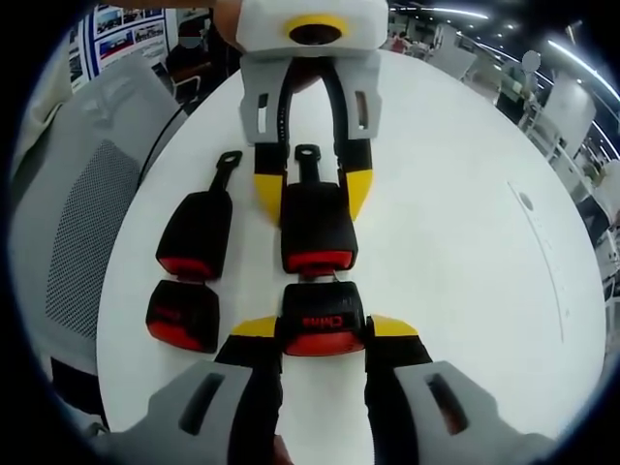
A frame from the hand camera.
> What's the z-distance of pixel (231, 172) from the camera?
207mm
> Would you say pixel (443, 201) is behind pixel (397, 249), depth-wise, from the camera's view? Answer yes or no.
Yes
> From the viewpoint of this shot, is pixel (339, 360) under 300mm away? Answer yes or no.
Yes
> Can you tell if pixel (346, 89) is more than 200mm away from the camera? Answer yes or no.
No
